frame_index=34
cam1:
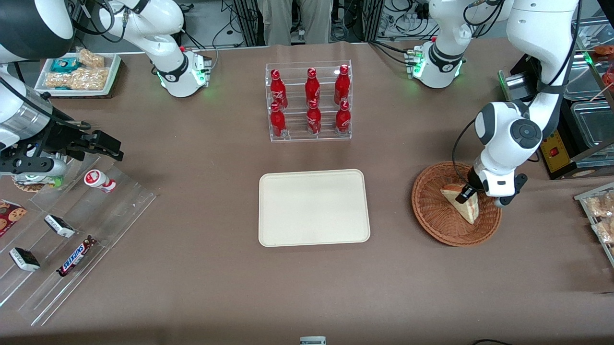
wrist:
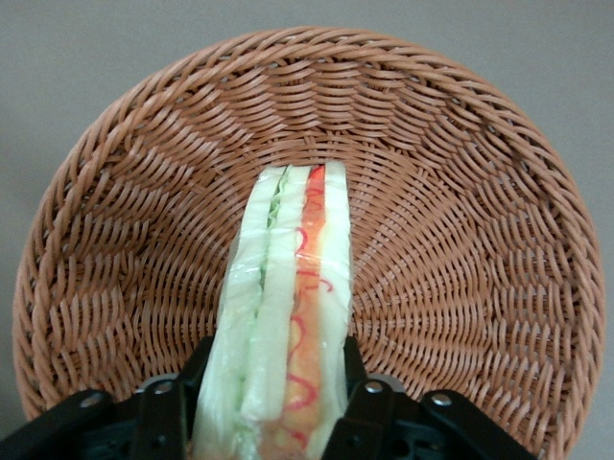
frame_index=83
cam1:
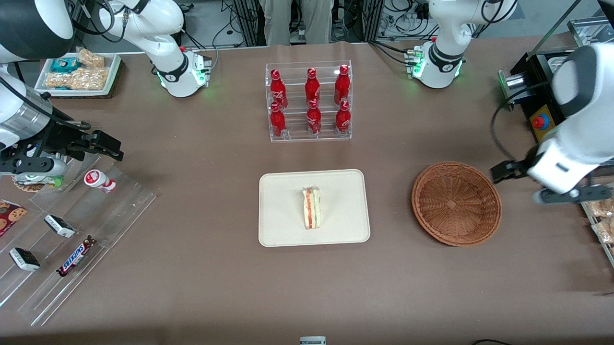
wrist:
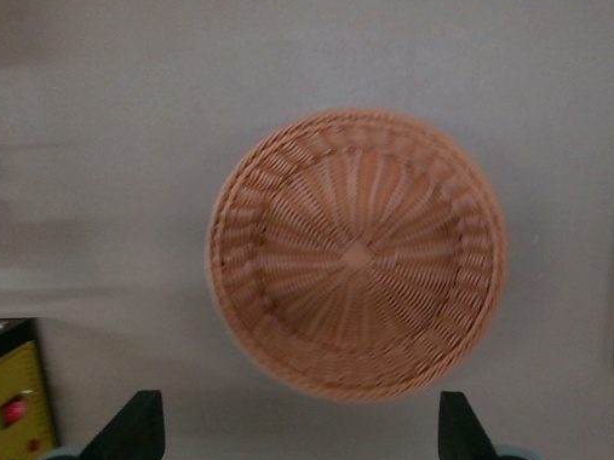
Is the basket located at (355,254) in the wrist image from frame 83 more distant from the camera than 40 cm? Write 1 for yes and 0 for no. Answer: 1
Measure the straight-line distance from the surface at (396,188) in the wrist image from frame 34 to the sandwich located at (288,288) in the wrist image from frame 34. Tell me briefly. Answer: Just about 11.2 cm.
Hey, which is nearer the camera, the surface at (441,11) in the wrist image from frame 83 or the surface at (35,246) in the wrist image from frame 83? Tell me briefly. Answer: Looks like the surface at (441,11) in the wrist image from frame 83.
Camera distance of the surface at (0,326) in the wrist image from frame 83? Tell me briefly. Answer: Roughly 54.2 cm.
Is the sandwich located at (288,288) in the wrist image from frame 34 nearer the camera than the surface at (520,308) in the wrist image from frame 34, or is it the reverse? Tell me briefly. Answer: Going with the sandwich located at (288,288) in the wrist image from frame 34.
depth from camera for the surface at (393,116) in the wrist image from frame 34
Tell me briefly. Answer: Estimated at 20.3 cm.
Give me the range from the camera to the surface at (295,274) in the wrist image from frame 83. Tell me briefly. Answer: Close to 51.4 cm.
